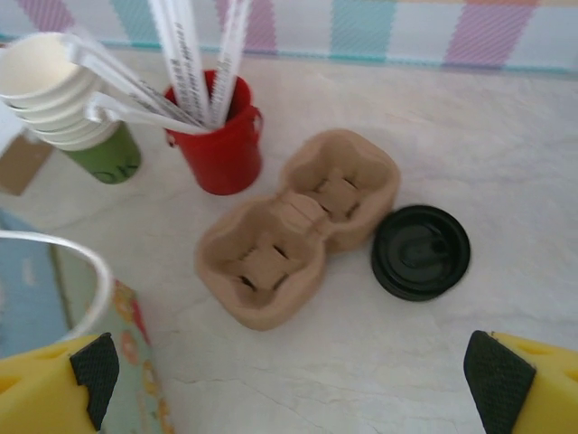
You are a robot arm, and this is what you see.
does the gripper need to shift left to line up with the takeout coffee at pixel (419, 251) No.
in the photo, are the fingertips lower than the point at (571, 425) No.
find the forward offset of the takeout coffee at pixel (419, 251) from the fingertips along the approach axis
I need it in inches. 9.3 inches.
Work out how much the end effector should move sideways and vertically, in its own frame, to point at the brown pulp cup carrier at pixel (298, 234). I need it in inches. Right: 0.4 inches, down: 3.3 inches.
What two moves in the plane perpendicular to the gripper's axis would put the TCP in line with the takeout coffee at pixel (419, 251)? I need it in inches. Right: 5.2 inches, down: 4.5 inches.
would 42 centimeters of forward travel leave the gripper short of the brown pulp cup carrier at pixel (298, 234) No.
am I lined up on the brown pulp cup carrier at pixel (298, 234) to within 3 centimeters No.
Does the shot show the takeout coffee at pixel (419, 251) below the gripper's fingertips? No.
